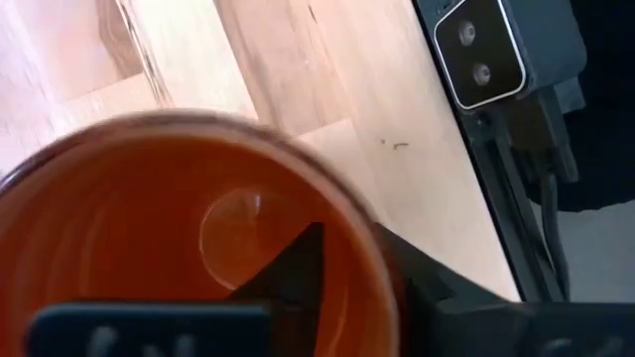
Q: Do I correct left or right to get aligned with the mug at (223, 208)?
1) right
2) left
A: 2
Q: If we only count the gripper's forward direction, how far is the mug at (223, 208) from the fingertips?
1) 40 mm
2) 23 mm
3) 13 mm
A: 1
